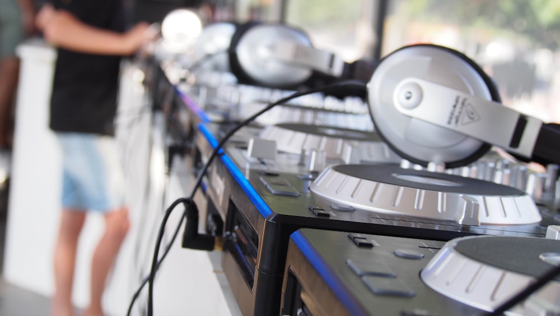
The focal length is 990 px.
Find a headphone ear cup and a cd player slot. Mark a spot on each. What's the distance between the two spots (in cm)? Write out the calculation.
Headphone ear cup: pixel (417, 129), depth ≈ 74.1 cm
Cd player slot: pixel (242, 243), depth ≈ 67.8 cm
Offset in the image plane ≈ 15.1 cm
Depth offset = 74.1 - 67.8 = 6.3 cm
Total distance = √(offset in the image plane² + depth offset²) = √(15.1² + 6.3²) = 16.4 cm
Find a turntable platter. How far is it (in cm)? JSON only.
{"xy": [425, 195], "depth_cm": 61.4}
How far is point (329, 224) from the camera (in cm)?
57.3
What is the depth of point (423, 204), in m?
0.610
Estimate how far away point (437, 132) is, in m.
0.735
